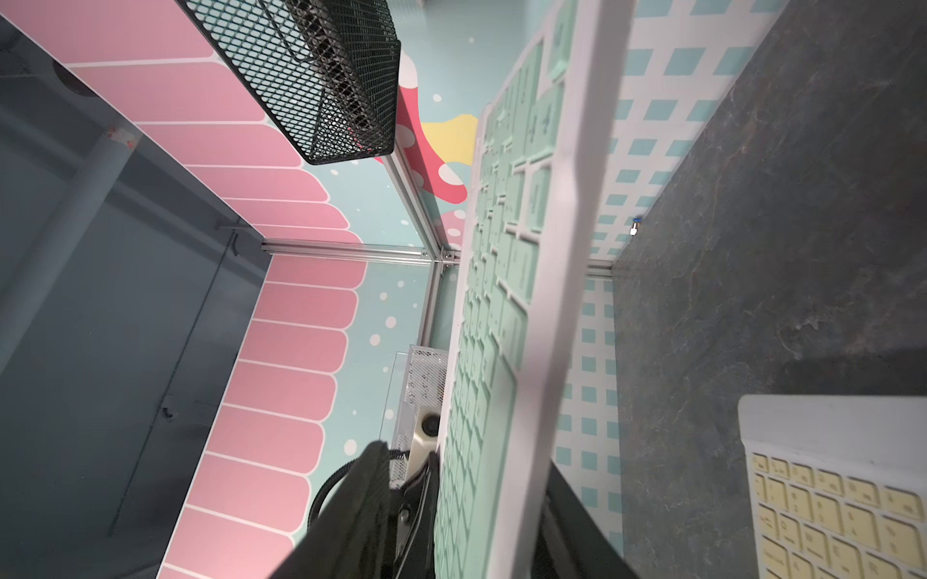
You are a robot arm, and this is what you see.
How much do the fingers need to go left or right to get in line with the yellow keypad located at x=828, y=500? Right 19.7 cm.
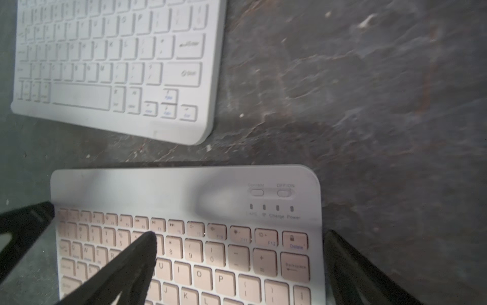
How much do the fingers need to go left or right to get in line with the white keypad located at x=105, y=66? Left 11.7 cm.
